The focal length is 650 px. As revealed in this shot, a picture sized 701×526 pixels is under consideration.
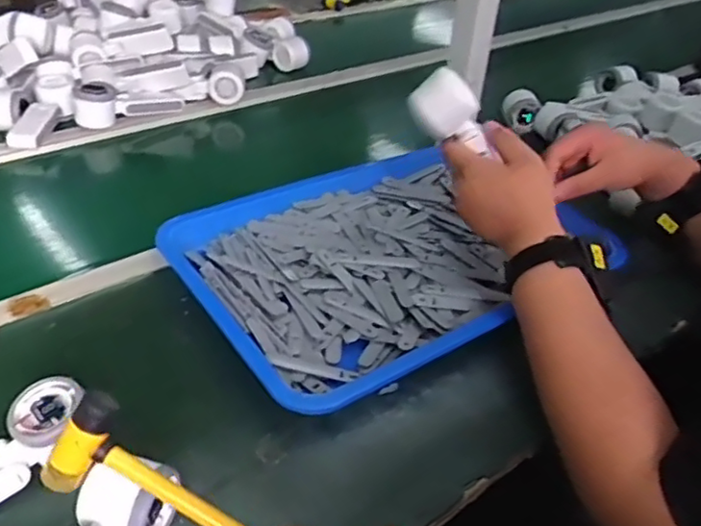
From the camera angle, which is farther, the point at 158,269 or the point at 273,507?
the point at 158,269

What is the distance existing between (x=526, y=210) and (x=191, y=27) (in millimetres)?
896

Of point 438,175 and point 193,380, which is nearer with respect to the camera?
point 193,380

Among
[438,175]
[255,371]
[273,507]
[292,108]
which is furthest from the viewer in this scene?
[292,108]

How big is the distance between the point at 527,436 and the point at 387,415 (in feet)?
0.424

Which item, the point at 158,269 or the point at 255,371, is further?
the point at 158,269

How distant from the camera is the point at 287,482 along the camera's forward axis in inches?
20.49

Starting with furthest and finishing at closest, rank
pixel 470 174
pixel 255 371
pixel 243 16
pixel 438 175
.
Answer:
pixel 243 16 > pixel 438 175 > pixel 470 174 > pixel 255 371

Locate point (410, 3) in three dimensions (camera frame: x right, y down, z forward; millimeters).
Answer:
(156, -679, 1722)

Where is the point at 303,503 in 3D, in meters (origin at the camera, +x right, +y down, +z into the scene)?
(-0.038, 0.194, 0.513)

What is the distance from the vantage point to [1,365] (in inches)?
23.30

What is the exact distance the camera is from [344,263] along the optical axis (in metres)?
0.709

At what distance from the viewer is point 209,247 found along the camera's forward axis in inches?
28.77

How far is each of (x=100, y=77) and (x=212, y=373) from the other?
62.8 cm

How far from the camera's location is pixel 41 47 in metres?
1.049

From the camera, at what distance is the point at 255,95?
1087 mm

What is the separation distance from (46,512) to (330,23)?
57.78 inches

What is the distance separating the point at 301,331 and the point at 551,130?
61.2 cm

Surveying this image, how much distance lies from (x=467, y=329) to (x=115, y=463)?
36.3 cm

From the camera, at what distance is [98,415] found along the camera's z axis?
14.92 inches

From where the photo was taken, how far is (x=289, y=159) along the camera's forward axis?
2021mm

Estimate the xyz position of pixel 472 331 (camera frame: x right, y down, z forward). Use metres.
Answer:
(0.119, 0.067, 0.629)

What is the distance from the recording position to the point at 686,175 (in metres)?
0.753
